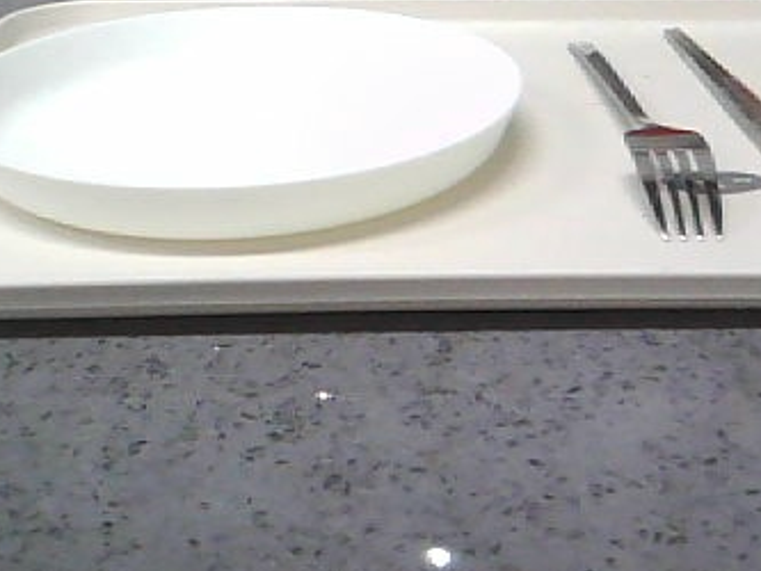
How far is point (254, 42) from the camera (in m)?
0.450
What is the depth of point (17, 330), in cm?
26.7
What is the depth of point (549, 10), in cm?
50.1
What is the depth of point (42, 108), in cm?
39.6
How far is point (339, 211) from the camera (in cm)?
30.0
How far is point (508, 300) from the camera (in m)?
0.262
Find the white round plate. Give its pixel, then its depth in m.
(35, 122), 0.387 m
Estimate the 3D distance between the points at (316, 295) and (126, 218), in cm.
6.4
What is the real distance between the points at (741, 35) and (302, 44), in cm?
19.5
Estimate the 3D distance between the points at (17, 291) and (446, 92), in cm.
19.7
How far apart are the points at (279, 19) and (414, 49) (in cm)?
5.9
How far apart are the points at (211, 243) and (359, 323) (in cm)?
5.3
